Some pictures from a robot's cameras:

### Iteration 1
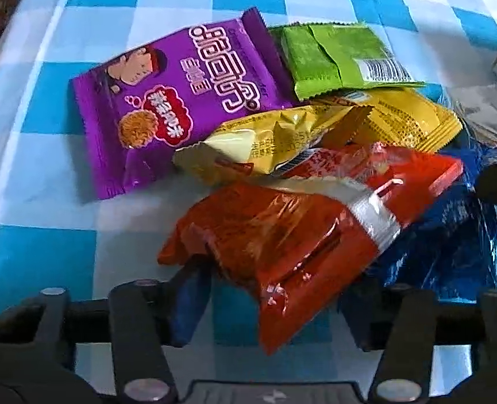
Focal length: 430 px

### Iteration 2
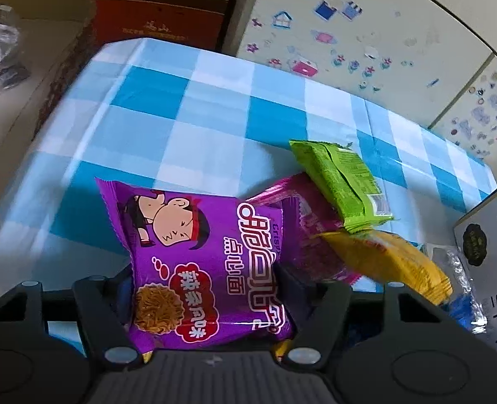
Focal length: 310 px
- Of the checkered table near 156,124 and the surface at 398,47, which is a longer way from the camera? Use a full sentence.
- Of the pair the checkered table near 156,124 and the surface at 398,47, the one farther out is the surface at 398,47.

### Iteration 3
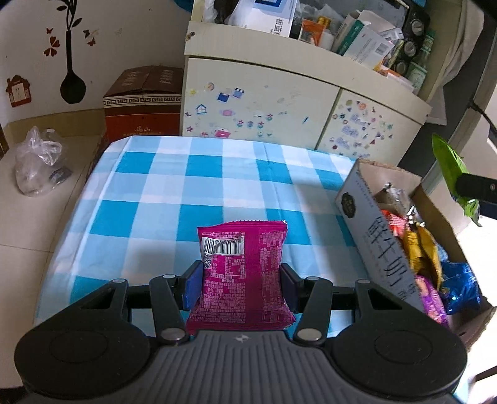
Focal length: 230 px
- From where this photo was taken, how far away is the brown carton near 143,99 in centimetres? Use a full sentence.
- Along the camera's viewing axis, the brown carton near 143,99 is 47.4 cm out.
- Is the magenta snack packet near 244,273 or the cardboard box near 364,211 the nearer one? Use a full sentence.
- Of the magenta snack packet near 244,273 and the cardboard box near 364,211, nearest the camera position is the magenta snack packet.
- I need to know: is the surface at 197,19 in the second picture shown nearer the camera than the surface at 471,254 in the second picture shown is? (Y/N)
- N
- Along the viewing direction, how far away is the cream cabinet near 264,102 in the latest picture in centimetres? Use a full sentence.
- The depth of the cream cabinet near 264,102 in the latest picture is 35.6 cm.
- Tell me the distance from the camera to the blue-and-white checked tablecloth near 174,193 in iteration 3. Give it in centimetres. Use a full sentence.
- The picture puts the blue-and-white checked tablecloth near 174,193 in iteration 3 at a depth of 29.3 cm.
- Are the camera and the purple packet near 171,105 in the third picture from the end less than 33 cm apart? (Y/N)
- Y
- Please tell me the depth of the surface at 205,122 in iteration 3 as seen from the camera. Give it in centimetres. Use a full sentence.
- Along the camera's viewing axis, the surface at 205,122 in iteration 3 is 37.3 cm out.
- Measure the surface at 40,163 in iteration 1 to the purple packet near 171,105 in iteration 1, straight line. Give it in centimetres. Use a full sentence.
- In the real scene, the surface at 40,163 in iteration 1 and the purple packet near 171,105 in iteration 1 are separated by 7.7 cm, point to point.
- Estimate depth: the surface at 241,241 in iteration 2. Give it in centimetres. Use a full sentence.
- The camera sees the surface at 241,241 in iteration 2 at a depth of 13.9 cm.
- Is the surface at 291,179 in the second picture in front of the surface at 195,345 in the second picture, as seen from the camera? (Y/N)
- N
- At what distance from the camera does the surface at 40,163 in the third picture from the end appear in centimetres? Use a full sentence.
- Looking through the camera, the surface at 40,163 in the third picture from the end is about 20.6 cm away.
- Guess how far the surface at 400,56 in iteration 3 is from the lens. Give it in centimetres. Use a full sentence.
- The z-distance from the camera to the surface at 400,56 in iteration 3 is 34.2 cm.
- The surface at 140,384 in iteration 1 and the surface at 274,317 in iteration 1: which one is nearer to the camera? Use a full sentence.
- Looking at the surface at 140,384 in iteration 1 and the surface at 274,317 in iteration 1, the camera sits closer to the surface at 140,384 in iteration 1.
